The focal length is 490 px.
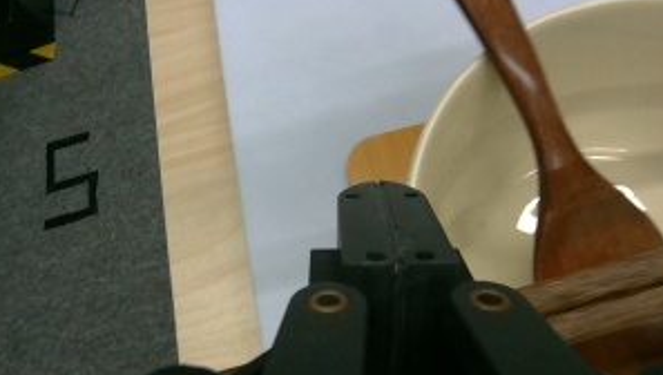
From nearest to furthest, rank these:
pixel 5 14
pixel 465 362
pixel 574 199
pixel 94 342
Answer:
pixel 465 362 < pixel 574 199 < pixel 94 342 < pixel 5 14

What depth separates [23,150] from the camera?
1061 mm

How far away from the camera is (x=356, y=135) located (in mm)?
201

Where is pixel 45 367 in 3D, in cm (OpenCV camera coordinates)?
(-51.6, 32.5, 87.3)

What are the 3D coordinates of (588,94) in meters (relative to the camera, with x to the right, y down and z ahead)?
(0.078, -0.028, 0.144)

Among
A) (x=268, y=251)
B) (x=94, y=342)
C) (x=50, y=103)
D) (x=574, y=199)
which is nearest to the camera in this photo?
(x=574, y=199)

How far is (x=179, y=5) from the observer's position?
0.891 feet

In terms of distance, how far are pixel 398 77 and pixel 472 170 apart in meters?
0.08

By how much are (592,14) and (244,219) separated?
13.9 centimetres

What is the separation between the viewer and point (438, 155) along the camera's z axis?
0.12 m

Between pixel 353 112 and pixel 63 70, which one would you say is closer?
pixel 353 112

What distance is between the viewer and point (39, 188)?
3.337 feet

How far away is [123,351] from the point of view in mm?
859

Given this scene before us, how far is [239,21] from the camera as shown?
0.762ft

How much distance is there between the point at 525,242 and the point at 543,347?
10.5 centimetres

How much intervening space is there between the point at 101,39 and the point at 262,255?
1.15 m

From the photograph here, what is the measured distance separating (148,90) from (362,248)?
42.66 inches

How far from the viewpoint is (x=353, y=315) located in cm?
6.7

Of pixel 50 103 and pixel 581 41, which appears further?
pixel 50 103

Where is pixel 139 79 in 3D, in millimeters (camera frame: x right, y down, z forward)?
(-426, -241, 1079)

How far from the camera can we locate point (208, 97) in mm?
245

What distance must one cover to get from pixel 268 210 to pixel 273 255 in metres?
0.02

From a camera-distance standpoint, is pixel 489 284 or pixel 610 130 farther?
pixel 610 130
